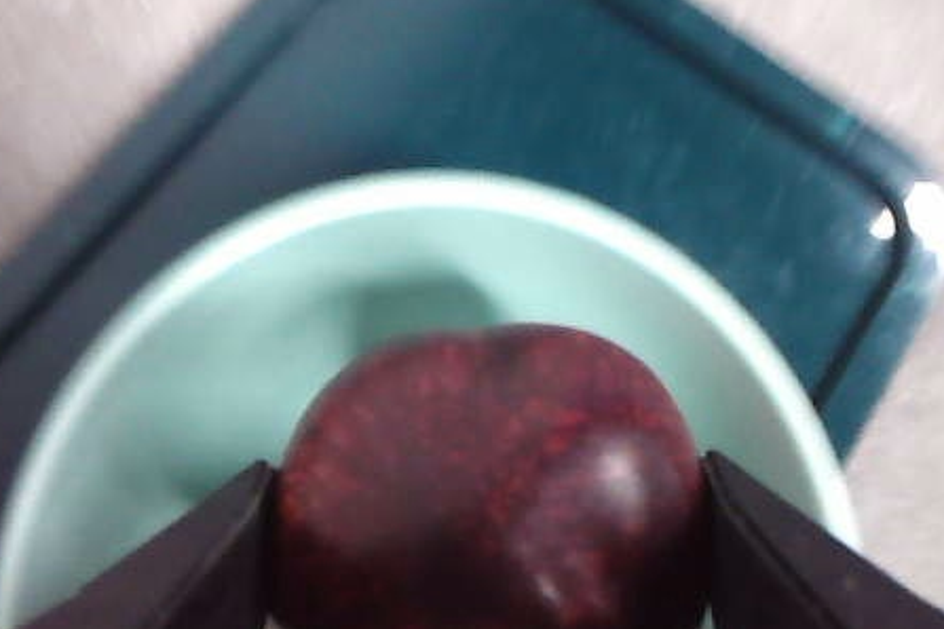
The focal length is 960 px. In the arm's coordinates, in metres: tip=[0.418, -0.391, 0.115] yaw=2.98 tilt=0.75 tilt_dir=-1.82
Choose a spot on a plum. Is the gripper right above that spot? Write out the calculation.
Plum: at (493, 560)
Where the gripper would land: (498, 485)
Error right in the image ≈ -0.003 m
Error up in the image ≈ -0.011 m
Image right, in the arm's axes = (cos(yaw), sin(yaw)) = (cos(2.98), sin(2.98)) = (-0.987, 0.161)
Image up, in the arm's axes = (-sin(yaw), cos(yaw)) = (-0.161, -0.987)
Move = error right × image right + error up × image up = -0.003 × (-0.987, 0.161) + (-0.011) × (-0.161, -0.987) = (0.005, 0.010) m
New position = tip + move = (0.418, -0.391) + (0.005, 0.010) = (0.423, -0.381) m
Distance to move = √(0.005² + 0.010²) = 0.011 m
Lined up (within 0.02 m)? 0.011 < 0.02, so yes
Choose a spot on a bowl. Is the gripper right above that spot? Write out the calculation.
Bowl: at (222, 338)
Where the gripper would land: (498, 485)
Error right in the image ≈ -0.043 m
Error up in the image ≈ 0.028 m
Image right, in the arm's axes = (cos(yaw), sin(yaw)) = (cos(2.98), sin(2.98)) = (-0.987, 0.161)
Image up, in the arm's axes = (-sin(yaw), cos(yaw)) = (-0.161, -0.987)
Move = error right × image right + error up × image up = -0.043 × (-0.987, 0.161) + 0.028 × (-0.161, -0.987) = (0.038, -0.035) m
New position = tip + move = (0.418, -0.391) + (0.038, -0.035) = (0.456, -0.426) m
Distance to move = √(0.038² + (-0.035)²) = 0.052 m
Lined up (within 0.02 m)? 0.052 ≥ 0.02, so no
